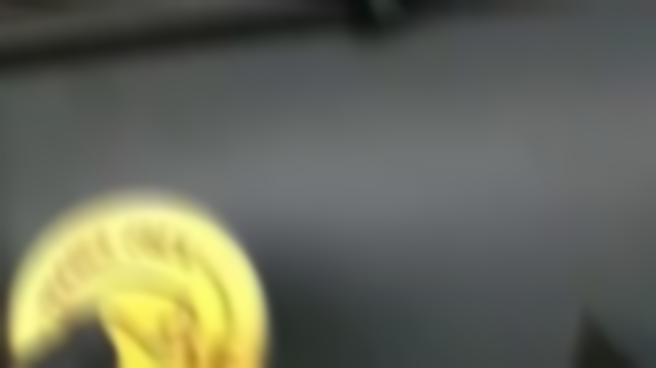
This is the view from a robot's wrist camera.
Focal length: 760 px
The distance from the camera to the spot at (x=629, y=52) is 275 mm.
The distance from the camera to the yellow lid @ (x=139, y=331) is 138 mm.
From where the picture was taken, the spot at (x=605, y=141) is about 271 mm away.
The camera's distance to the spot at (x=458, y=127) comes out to 264 mm.
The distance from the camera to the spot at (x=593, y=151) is 270 mm.
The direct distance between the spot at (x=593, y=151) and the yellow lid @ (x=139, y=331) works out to 187 mm.
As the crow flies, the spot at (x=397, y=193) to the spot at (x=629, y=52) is 96 mm.
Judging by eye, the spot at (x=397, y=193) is 259 mm from the camera.
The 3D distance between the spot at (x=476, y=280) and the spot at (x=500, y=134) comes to 50 mm.
